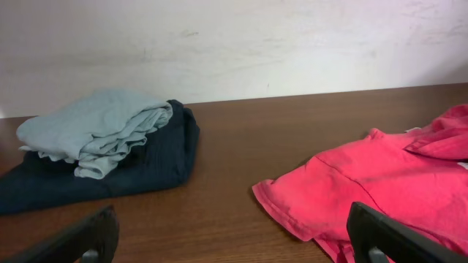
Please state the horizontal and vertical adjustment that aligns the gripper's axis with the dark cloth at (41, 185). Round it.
To center the dark cloth at (41, 185) on the tool axis, the gripper moves 26 centimeters to the left and 13 centimeters down.
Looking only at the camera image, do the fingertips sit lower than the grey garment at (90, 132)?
Yes.
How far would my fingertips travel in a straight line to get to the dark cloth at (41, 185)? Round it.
Estimated at 34 centimeters.
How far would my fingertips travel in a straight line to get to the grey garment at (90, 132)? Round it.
Estimated at 30 centimeters.
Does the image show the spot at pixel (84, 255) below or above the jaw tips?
In the image, the spot at pixel (84, 255) is below the jaw tips.
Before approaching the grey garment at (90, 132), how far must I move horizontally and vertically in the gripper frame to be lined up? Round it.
Move 20 centimeters to the left and 7 centimeters down.
